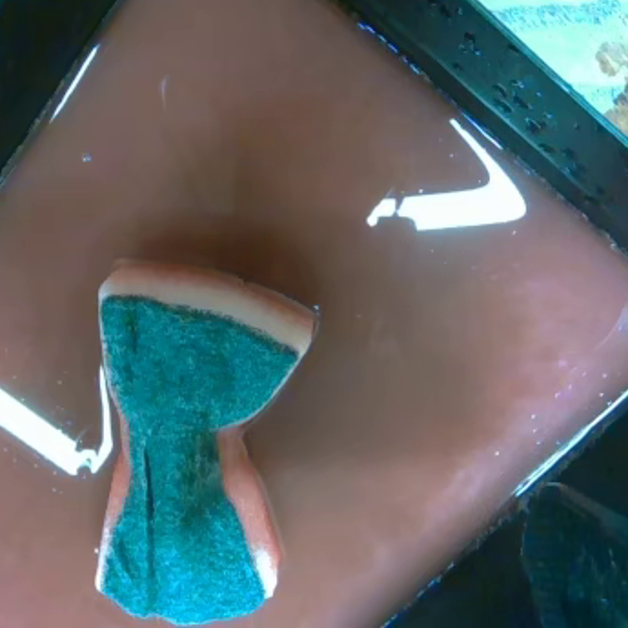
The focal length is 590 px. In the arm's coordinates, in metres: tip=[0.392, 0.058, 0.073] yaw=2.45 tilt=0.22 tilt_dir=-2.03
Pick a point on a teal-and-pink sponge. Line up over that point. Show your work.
Teal-and-pink sponge: pixel (186, 448)
Going straight down, the gripper lands at: (248, 392)
Offset right in the image ≈ -0.016 m
Offset up in the image ≈ -0.016 m
Image right, in the arm's axes = (cos(yaw), sin(yaw)) = (cos(2.45), sin(2.45)) = (-0.770, 0.638)
Image up, in the arm's axes = (-sin(yaw), cos(yaw)) = (-0.638, -0.770)
Move = offset right × image right + offset up × image up = -0.016 × (-0.770, 0.638) + (-0.016) × (-0.638, -0.770) = (0.023, 0.002) m
New position = tip + move = (0.392, 0.058) + (0.023, 0.002) = (0.415, 0.060) m
Length of the move = √(0.023² + 0.002²) = 0.023 m
Lined up to begin with (within 0.02 m)? 0.023 ≥ 0.02, so no
